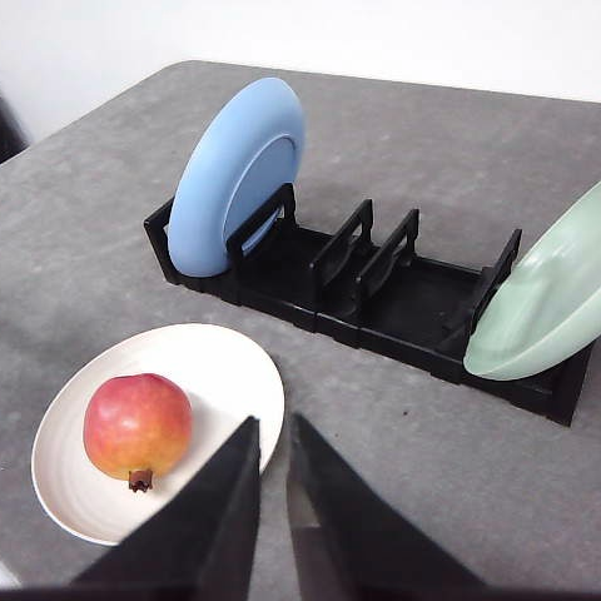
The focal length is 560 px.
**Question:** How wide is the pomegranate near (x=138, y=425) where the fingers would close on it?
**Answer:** 3.1 inches

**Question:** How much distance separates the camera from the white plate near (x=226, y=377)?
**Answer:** 19.0 inches

